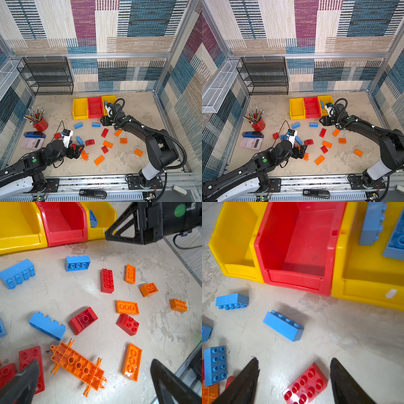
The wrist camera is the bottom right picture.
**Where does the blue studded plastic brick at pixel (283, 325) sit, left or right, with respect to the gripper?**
Left.

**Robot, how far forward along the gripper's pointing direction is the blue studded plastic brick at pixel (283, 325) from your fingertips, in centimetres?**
Around 8.7 centimetres.

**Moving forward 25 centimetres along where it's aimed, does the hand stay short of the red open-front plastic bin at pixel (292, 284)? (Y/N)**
N.

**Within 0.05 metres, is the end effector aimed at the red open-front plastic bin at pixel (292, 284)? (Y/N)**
Y.

